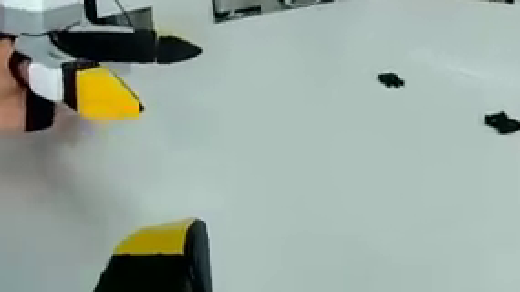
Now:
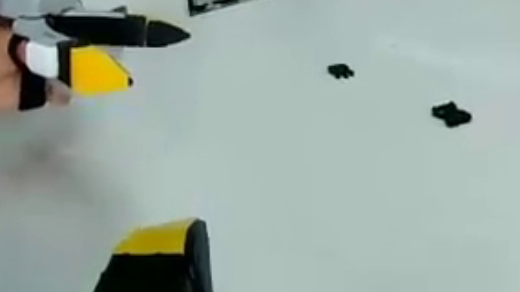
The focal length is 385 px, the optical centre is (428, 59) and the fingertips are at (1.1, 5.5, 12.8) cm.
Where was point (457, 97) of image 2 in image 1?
[504, 108]
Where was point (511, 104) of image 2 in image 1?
out of view
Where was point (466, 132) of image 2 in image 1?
[508, 143]
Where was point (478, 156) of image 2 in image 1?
[512, 167]
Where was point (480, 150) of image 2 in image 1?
[515, 162]
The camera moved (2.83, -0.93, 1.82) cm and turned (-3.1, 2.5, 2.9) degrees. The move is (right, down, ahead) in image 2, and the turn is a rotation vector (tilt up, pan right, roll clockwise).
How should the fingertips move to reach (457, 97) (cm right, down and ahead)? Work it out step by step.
In image 1: (504, 108)
Lens distortion: too large to triangulate
Depth ~ 33.5 cm
Right of the camera = (x - centre x) * depth / focal length = (457 - 428) * 33.5 / 385 = 2.5 cm
Down from the camera = (y - centre y) * depth / focal length = (97 - 59) * 33.5 / 385 = 3.3 cm
Offset = (right, down, depth) - fingertips = (2.5, 3.3, 33.5) - (1.1, 5.5, 12.8) = (1.4, -2.2, 20.7) cm
Between the fingers? no
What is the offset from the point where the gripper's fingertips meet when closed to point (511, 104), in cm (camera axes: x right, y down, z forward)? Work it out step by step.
In image 1: out of view, so can't triangulate
Depth ~ 32.0 cm
Right of the camera ~ 7.0 cm
Down from the camera ~ 3.9 cm
Offset = (right, down, depth) - fingertips = (7.0, 3.9, 32.0) - (1.1, 5.5, 12.8) = (5.9, -1.6, 19.2) cm
Between the fingers? no
